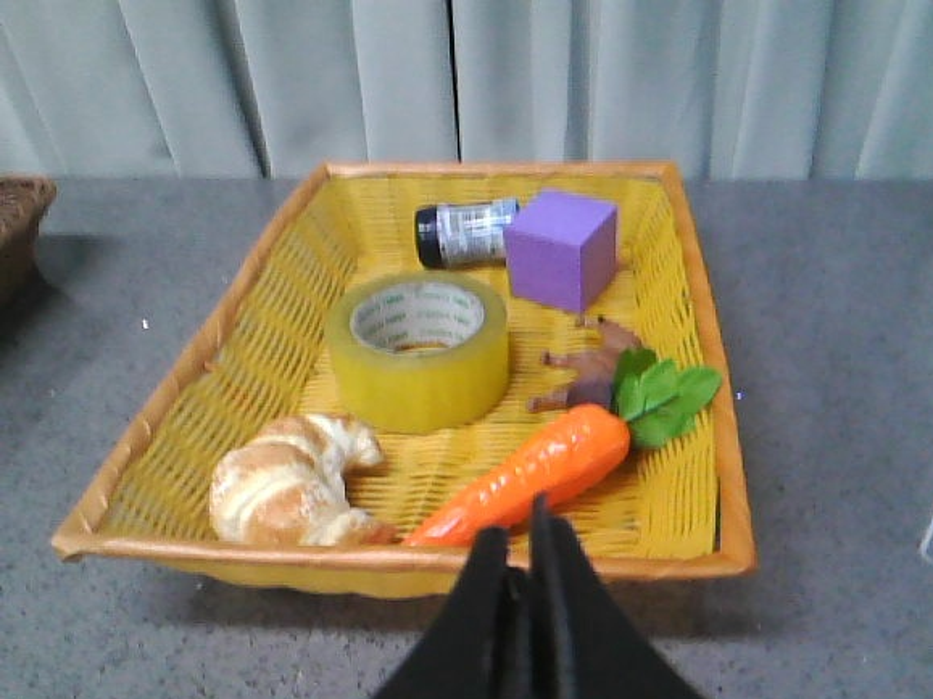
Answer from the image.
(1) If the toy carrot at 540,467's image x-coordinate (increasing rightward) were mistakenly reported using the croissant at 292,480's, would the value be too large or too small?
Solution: too small
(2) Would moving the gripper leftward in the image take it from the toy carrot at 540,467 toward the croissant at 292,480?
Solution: yes
